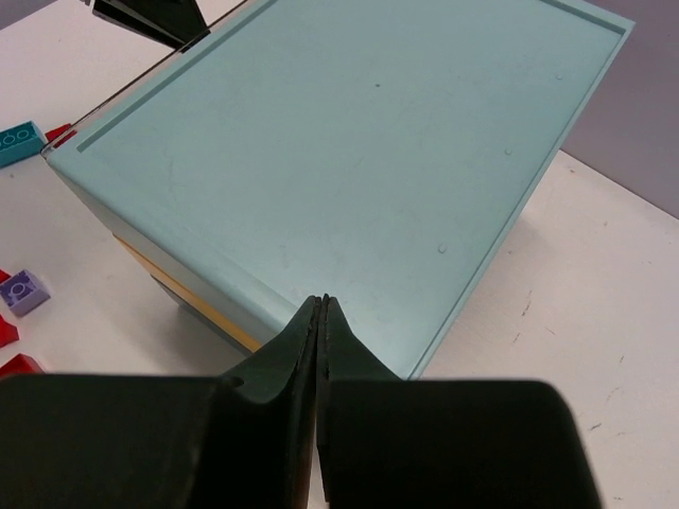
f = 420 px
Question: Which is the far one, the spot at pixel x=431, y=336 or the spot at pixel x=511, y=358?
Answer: the spot at pixel x=511, y=358

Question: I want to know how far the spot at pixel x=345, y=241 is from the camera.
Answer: about 21.2 cm

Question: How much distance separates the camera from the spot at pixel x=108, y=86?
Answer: about 57.2 cm

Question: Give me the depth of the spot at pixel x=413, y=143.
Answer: about 24.2 cm

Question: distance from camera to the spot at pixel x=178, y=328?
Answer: about 42.7 cm

